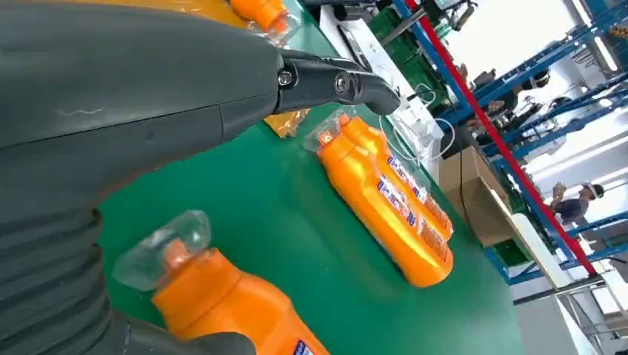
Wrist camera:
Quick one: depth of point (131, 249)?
8.6 inches
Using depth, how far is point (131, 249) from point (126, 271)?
0.8 inches
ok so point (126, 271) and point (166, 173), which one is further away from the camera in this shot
point (166, 173)
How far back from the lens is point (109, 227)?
8.7 inches
